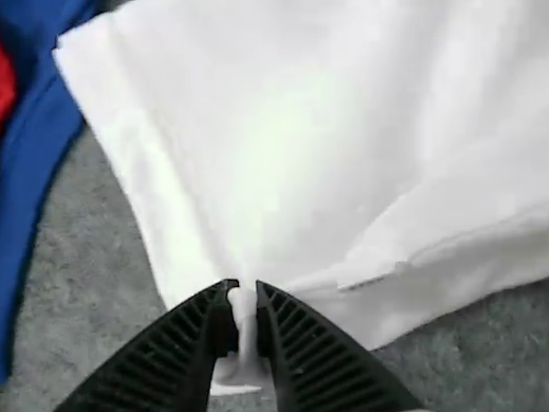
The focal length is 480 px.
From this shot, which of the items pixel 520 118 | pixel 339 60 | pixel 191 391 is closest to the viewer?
pixel 191 391

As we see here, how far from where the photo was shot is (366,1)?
6.16 inches

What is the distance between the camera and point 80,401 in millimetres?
82

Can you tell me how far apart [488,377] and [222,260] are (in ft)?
0.292

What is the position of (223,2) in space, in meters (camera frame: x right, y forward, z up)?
(-0.018, 0.166, 0.070)

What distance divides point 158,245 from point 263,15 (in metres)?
0.085

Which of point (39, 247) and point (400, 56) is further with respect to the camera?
point (39, 247)

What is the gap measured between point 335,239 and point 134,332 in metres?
0.079

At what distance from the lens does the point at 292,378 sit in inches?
3.58

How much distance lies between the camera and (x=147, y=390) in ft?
0.283

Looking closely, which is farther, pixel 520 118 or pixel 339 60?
pixel 339 60

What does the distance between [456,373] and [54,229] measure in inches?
5.71

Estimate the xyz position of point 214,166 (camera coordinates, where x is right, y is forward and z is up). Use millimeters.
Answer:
(-20, 160, 13)

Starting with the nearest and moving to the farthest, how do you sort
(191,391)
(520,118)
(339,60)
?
1. (191,391)
2. (520,118)
3. (339,60)

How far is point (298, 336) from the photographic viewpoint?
10.3cm

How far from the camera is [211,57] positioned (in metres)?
0.166

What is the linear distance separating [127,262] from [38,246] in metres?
0.036

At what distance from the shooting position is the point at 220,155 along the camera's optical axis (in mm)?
161

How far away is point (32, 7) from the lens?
0.579 ft

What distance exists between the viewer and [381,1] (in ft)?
0.508

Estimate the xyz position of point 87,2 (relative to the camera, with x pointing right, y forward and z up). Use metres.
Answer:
(-0.066, 0.170, 0.072)

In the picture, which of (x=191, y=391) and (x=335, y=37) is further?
(x=335, y=37)
